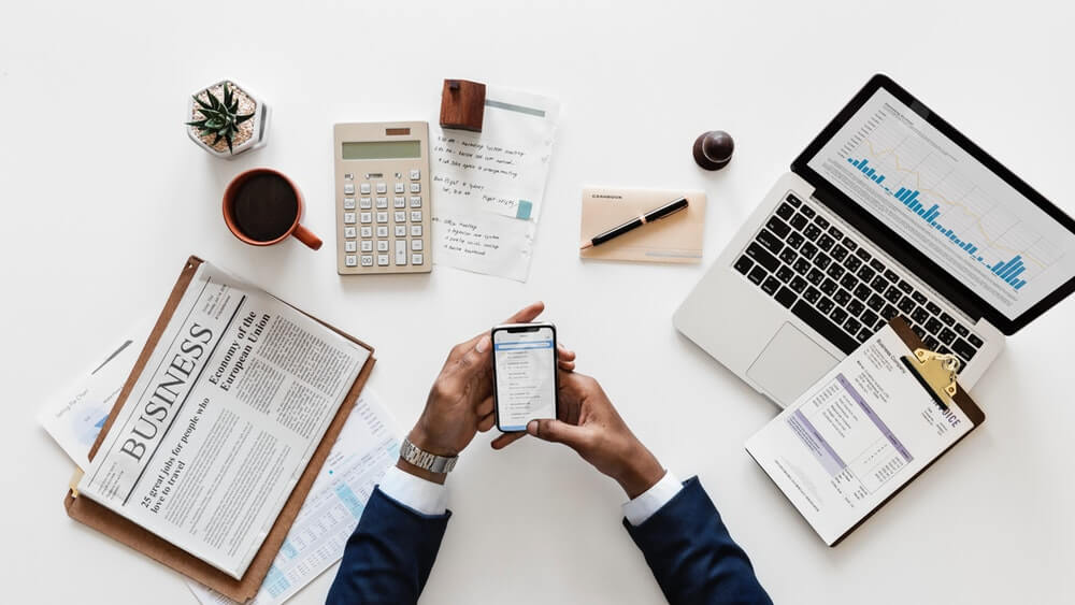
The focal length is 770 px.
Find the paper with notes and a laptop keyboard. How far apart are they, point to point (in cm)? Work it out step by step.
Paper with notes: at (492, 185), depth ≈ 88.5 cm
Laptop keyboard: at (842, 283), depth ≈ 84.2 cm
Offset in the image plane ≈ 40.3 cm
Depth offset = 88.5 − 84.2 = 4.3 cm
Distance = √(offset in the image plane² + depth offset²) = √(40.3² + 4.3²) = 40.5 cm
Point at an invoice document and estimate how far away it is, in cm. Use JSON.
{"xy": [856, 437], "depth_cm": 84.5}
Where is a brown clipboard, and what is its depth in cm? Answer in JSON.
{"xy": [947, 400], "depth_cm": 82.7}
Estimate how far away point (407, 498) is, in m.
0.83
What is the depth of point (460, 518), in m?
0.88
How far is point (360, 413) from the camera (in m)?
0.88
